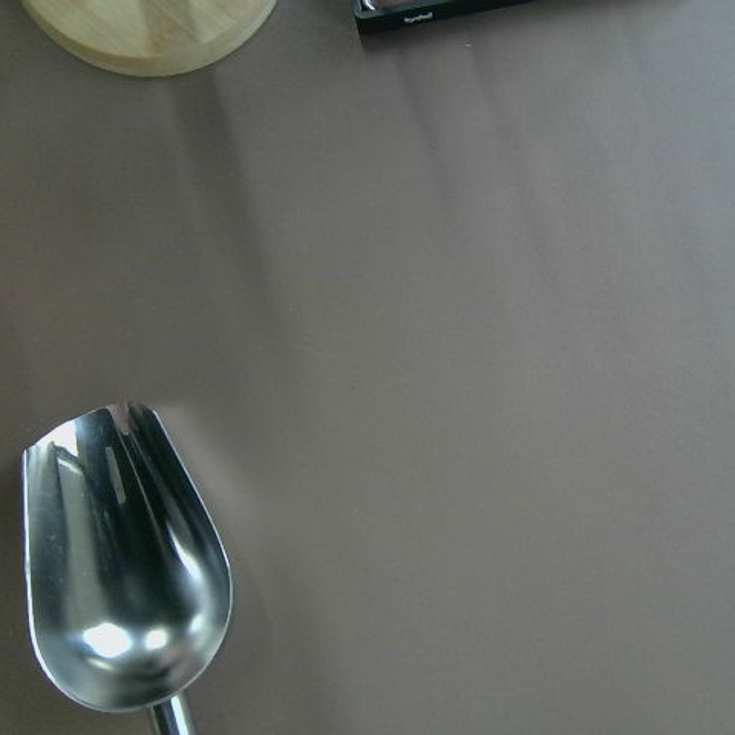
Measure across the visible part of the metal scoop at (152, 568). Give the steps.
Actual span ≈ 9.8 cm
Edges: (25, 574), (228, 566)
Span in the image = √((228 − 25)² + (574 − 566)²) = 203 px
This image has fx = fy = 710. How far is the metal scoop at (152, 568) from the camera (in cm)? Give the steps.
Depth = focal length × actual span / span in the image = 710 × 9.8 / 203 = 34.3 cm
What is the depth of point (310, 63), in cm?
38.9
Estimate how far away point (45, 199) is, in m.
0.38
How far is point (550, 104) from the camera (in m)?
0.39
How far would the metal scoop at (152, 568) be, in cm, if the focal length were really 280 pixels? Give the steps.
Depth = focal length × actual span / span in the image = 280 × 9.8 / 203 = 13.5 cm
